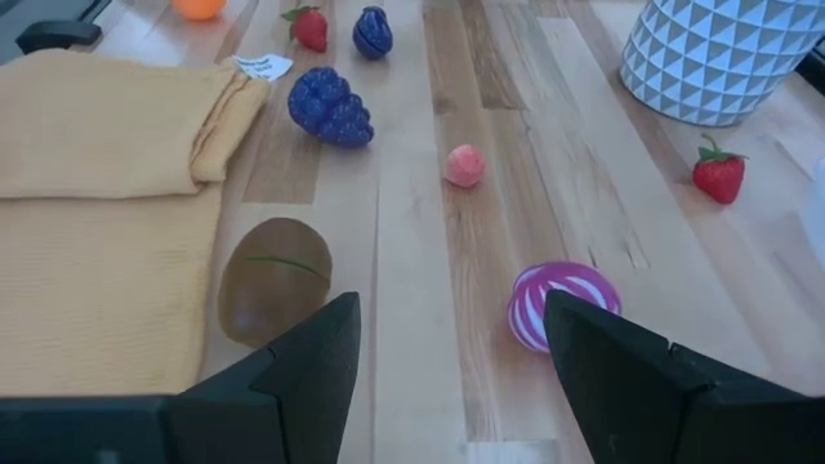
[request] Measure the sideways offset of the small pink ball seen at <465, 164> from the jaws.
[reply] 1.0 inches right, roughly.
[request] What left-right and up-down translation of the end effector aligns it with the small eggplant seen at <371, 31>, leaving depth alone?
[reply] 1.9 inches left and 3.8 inches up, roughly.
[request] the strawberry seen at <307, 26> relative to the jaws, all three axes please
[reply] Go 4.3 inches left, 4.0 inches up and 12.8 inches forward.
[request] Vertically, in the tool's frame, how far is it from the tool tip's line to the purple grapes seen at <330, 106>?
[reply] Around 1.5 inches up, I think.
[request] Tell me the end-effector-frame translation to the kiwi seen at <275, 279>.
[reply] Using the gripper's own axes, the move from the fingertips to the kiwi seen at <275, 279> is 2.9 inches left, 1.2 inches down and 3.0 inches forward.
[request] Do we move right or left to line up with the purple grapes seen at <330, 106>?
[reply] That's left.
